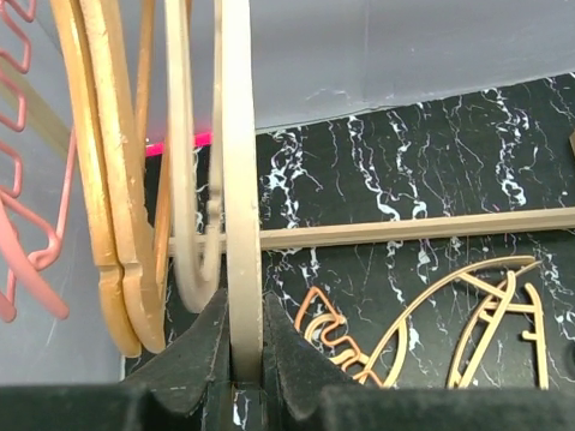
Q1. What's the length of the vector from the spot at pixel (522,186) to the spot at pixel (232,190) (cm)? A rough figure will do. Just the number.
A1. 66

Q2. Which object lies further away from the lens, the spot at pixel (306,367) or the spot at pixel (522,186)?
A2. spot at pixel (522,186)

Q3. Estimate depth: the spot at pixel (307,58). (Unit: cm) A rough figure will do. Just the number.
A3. 68

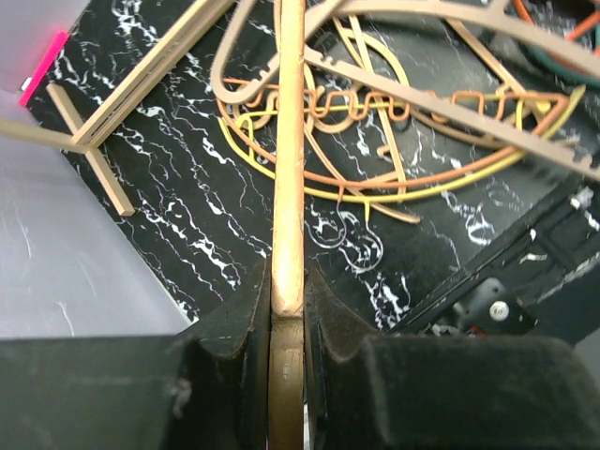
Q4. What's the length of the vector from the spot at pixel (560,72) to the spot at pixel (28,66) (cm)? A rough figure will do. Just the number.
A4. 81

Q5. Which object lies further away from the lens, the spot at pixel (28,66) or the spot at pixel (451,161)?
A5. spot at pixel (28,66)

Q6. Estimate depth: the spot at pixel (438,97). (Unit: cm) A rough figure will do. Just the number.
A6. 43

